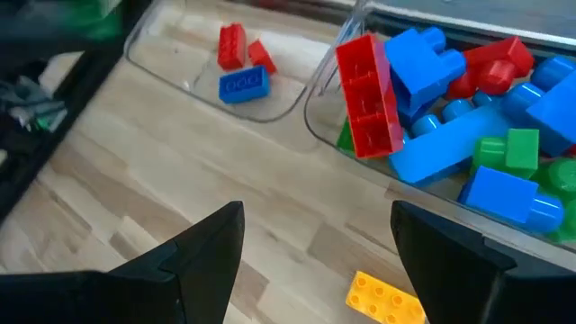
Going from the longer blue brick at <441, 148> to the yellow brick at <389, 305> in camera left/right, up/down and forward/back terms: 5 cm to the left, 14 cm down and 1 cm back.
The displacement taking the small blue brick at <245, 85> to the yellow brick at <389, 305>, expressed in the camera's left/right, up/down and forward/back, is 15 cm to the right, 22 cm down and 12 cm back.
